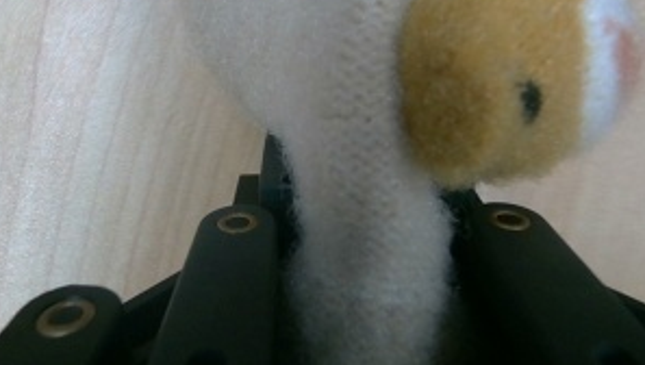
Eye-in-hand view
The plush rabbit seen at (x=365, y=257) lies at a distance from the spot at pixel (x=172, y=148) of about 6 centimeters.
Checking the spot at pixel (x=413, y=257) against the spot at pixel (x=172, y=148), the one with less depth is the spot at pixel (x=413, y=257).
The spot at pixel (x=348, y=359) lies at roughly 7 centimeters from the camera.
Measured from the camera, the farther of the plush rabbit seen at (x=365, y=257) and the spot at pixel (x=635, y=92) is the spot at pixel (x=635, y=92).
